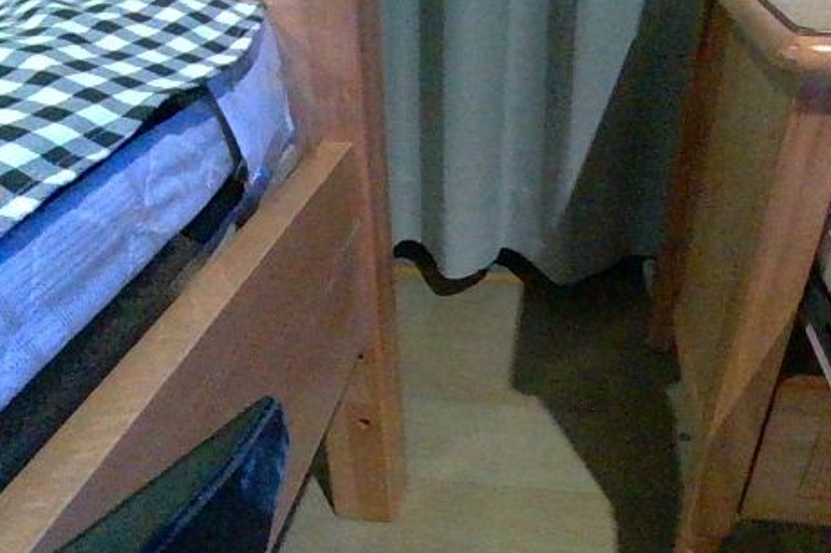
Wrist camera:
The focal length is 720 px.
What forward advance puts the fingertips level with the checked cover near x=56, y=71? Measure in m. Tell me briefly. 0.211 m in the pointing direction.
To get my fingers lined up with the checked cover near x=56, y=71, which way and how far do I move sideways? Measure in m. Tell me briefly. 0.188 m to the left, more or less.
